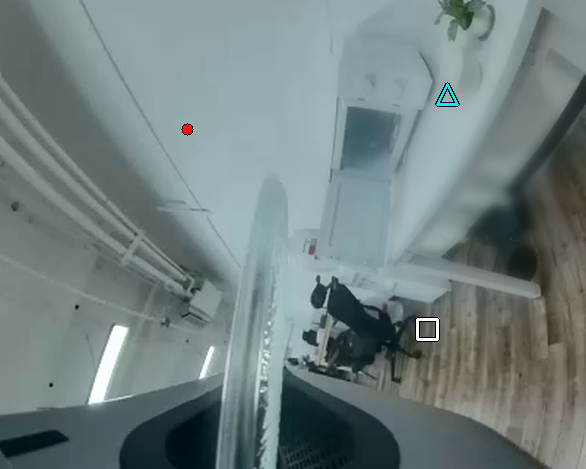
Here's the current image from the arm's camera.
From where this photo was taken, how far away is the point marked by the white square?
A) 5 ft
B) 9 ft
A
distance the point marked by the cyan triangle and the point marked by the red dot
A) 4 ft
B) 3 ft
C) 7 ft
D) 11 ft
A
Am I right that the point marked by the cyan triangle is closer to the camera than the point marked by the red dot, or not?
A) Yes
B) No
A
